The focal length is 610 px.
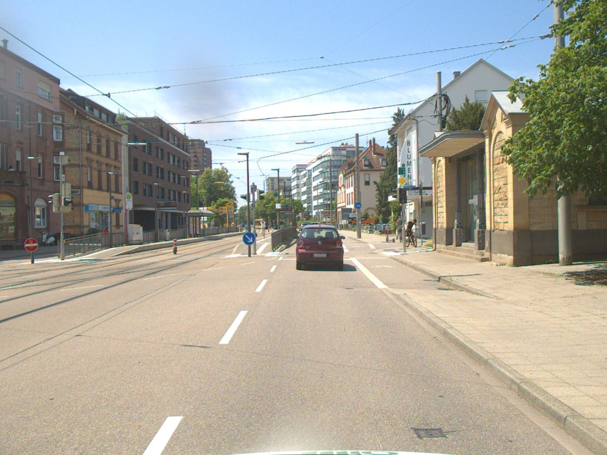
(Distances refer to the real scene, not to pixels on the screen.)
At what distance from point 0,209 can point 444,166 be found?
32932mm

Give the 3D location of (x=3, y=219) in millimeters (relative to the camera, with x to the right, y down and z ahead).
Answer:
(-21998, -581, 45492)

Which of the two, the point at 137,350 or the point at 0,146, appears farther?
the point at 0,146

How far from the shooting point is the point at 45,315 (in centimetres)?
1075

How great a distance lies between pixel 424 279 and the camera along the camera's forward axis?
655 inches

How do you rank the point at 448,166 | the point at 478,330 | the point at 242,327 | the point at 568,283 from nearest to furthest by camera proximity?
the point at 478,330 < the point at 242,327 < the point at 568,283 < the point at 448,166

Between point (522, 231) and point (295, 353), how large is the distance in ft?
44.2

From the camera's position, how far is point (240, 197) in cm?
2882

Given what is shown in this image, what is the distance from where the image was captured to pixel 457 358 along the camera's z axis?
6867 mm

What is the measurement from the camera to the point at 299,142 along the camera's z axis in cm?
5642

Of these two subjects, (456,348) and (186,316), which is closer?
(456,348)

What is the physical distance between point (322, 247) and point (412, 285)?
5.28 m

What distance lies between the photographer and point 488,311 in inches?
388

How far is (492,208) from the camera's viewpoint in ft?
68.8

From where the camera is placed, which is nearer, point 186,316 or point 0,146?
point 186,316

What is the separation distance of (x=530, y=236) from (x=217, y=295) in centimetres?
1059

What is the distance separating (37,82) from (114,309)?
4721cm

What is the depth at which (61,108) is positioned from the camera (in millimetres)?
62657

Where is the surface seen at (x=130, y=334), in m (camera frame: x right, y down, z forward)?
(-2.42, 1.42, 8.62)

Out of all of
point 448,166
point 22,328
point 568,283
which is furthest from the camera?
point 448,166

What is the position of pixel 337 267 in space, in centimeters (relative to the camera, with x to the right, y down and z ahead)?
(117, 129, 2102)

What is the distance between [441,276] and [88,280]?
10.1 m

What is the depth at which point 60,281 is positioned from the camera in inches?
703
